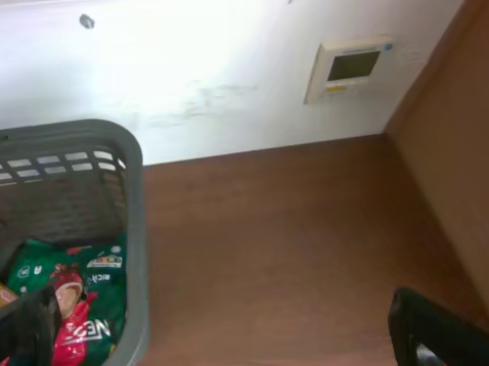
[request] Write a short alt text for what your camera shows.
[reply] A dark plastic basket holding a colourful packet sits on a brown surface against a white wall.
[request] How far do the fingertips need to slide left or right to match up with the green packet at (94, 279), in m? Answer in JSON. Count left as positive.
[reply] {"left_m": 0.185}
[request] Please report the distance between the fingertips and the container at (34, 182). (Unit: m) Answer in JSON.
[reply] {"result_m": 0.448}
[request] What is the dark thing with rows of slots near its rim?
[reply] A plastic basket
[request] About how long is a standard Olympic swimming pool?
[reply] An Olympic swimming pool is 50 metres long.
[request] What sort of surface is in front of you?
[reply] A plain brown surface
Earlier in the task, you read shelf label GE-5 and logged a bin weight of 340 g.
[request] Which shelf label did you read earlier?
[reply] The shelf label I read was GE-5.
